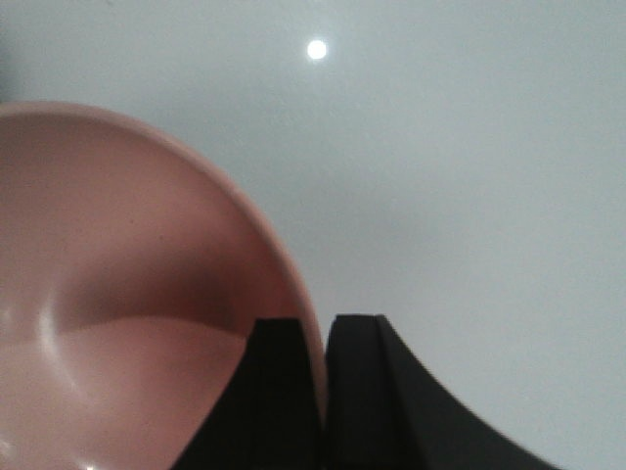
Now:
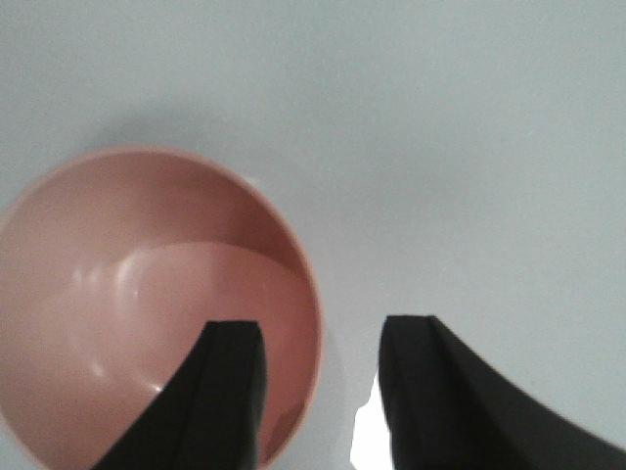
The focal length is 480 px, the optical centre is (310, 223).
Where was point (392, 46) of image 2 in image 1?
[414, 160]
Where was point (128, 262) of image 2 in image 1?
hidden
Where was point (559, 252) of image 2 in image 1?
[555, 326]
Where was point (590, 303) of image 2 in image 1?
[583, 370]
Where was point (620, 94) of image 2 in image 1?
[594, 201]
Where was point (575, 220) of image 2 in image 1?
[566, 300]
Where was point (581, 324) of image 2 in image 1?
[577, 389]
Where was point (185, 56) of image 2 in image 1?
[254, 162]
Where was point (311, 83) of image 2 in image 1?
[351, 185]
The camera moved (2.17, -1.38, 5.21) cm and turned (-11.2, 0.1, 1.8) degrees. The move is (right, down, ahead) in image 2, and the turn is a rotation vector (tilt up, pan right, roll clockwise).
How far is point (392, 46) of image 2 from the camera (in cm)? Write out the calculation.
In image 1: (414, 160)
Lens distortion: small
With the camera's turn undone = (414, 160) rotated by (11.2, -0.1, -1.8) degrees = (414, 57)
Parallax in x = 414 − 392 = 22 px
Pixels from centre = 414 − 310 = 104 px
Depth = (focal length × move right − pixels from centre × move ahead) / parallax = (480 × 2.17 − 104 × 5.21) / 22 = (1041.6 − 541.84) / 22 = 499.76 / 22 = 22.7 cm
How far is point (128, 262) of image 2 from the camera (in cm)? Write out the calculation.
In image 1: hidden, so can't triangulate
Depth by eye ≈ 21.8 cm
